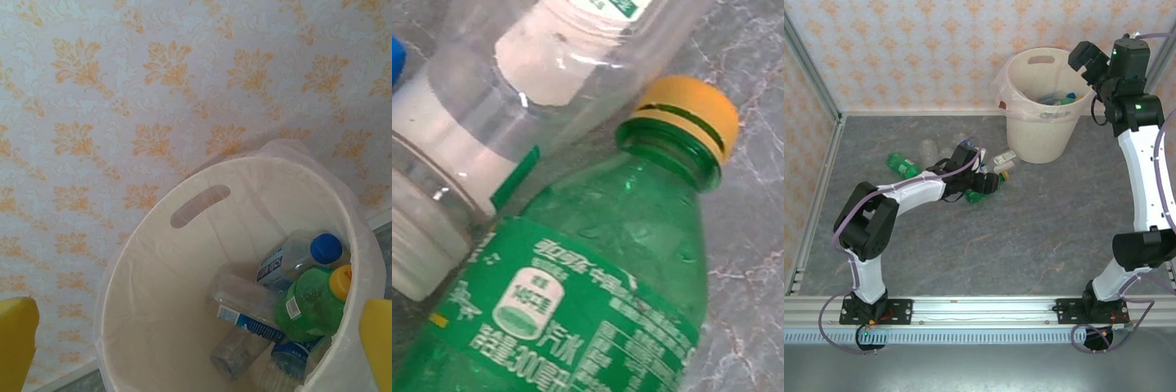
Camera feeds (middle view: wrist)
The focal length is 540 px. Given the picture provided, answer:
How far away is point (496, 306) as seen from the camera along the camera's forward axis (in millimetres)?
108

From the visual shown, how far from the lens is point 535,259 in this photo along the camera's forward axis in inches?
4.40

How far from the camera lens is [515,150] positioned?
0.132 m

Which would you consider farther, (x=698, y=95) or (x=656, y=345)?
(x=698, y=95)

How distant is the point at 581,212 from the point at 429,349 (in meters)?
0.044

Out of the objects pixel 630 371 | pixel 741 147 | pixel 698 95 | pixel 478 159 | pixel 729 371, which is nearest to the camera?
pixel 630 371

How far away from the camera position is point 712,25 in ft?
0.683

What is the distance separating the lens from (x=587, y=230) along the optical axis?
4.59 inches

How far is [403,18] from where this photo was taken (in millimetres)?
171

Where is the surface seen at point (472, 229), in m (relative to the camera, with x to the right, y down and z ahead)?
(-0.028, 0.008, 0.128)

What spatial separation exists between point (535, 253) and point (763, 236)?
0.110 meters

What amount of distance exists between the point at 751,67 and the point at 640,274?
0.128m

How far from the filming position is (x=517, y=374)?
101 mm

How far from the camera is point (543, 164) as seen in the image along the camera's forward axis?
17.4cm

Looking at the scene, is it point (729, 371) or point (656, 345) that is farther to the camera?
point (729, 371)

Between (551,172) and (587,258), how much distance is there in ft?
0.221

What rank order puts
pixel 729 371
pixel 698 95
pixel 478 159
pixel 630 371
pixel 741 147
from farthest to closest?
1. pixel 741 147
2. pixel 729 371
3. pixel 698 95
4. pixel 478 159
5. pixel 630 371

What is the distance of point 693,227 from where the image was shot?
13.4 cm

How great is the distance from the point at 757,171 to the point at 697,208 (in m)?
0.068

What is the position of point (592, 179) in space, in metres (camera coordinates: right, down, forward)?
(0.001, -0.004, 0.131)

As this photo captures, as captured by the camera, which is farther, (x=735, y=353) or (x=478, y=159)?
(x=735, y=353)

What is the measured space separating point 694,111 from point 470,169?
0.062 metres

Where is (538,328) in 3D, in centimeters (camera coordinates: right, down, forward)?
(-1.0, 2.6, 10.5)
